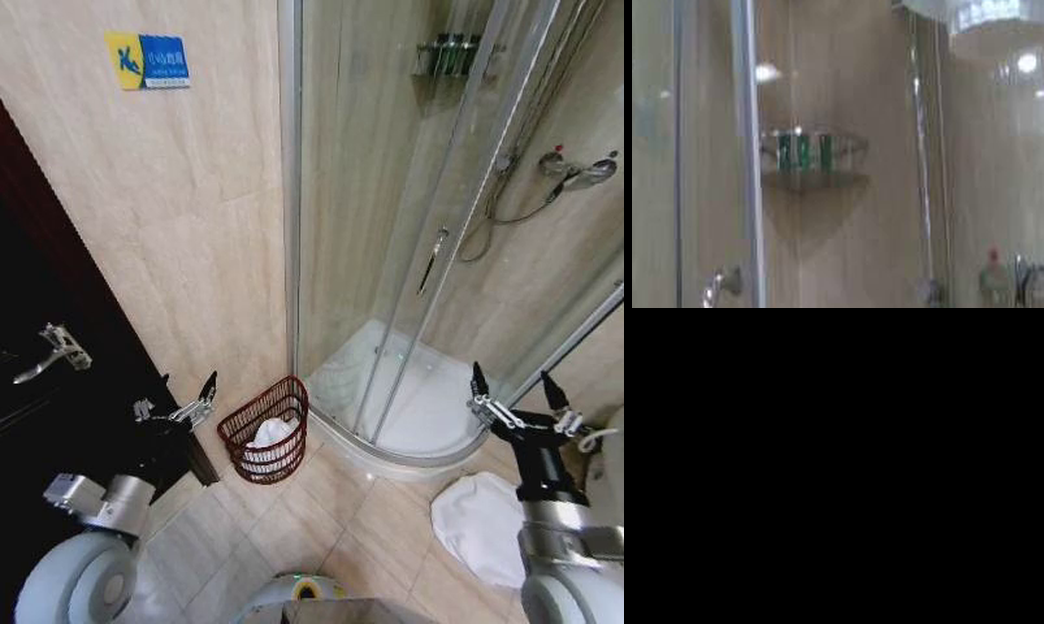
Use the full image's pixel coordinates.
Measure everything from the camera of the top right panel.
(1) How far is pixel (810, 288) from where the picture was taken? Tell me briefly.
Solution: Pixel (810, 288) sits about 132 centimeters away.
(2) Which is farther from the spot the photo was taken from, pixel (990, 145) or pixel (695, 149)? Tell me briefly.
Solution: That would be pixel (990, 145).
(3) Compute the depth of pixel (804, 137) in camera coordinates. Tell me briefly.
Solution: I'd estimate 129 centimeters.
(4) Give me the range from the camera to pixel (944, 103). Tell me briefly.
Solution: Somewhere near 123 centimeters.
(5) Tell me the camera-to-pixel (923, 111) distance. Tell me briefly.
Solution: The depth is 124 centimeters.
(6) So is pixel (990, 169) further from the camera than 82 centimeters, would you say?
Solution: Yep.
